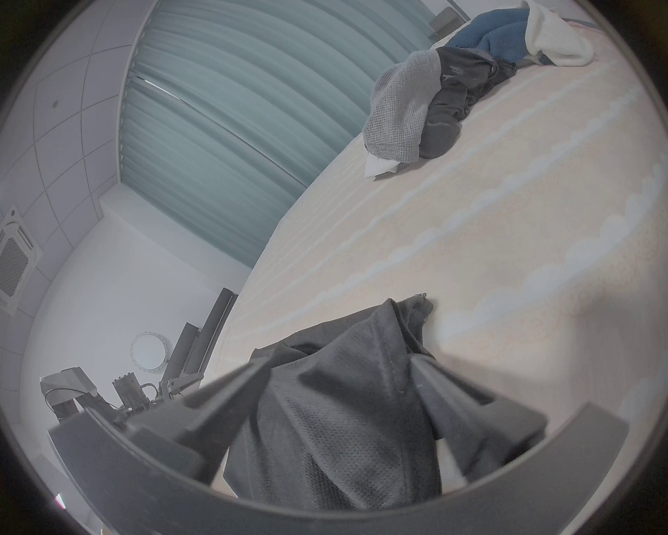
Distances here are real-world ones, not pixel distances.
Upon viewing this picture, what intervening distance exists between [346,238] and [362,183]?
15.2 cm

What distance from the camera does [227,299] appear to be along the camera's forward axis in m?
2.204

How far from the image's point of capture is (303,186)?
152.9cm

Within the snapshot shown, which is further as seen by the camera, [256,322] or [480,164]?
[256,322]

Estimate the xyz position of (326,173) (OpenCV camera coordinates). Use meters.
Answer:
(-0.036, -0.511, 0.912)

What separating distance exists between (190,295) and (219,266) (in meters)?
0.573

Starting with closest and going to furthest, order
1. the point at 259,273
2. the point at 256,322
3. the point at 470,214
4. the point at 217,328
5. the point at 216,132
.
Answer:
the point at 470,214, the point at 256,322, the point at 259,273, the point at 216,132, the point at 217,328

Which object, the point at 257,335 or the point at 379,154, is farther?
the point at 257,335

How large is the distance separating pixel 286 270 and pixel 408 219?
1.091 feet

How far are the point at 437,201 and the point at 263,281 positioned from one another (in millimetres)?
579

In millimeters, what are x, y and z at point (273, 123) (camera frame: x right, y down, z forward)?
(-467, -1124, 1144)

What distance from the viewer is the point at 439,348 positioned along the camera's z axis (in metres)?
0.090

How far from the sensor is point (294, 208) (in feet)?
3.679

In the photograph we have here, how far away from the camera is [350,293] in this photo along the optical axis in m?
0.185

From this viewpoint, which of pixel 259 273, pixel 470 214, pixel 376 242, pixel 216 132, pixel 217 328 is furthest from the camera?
pixel 217 328

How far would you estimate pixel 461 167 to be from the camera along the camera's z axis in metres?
0.143

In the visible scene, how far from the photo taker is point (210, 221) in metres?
1.974

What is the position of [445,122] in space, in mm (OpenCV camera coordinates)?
(140, -182, 165)

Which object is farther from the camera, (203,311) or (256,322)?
(203,311)

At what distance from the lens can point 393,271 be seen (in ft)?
0.503

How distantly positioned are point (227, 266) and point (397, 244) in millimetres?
2725

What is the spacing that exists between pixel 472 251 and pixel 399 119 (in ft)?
0.607

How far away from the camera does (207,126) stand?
113.1 cm
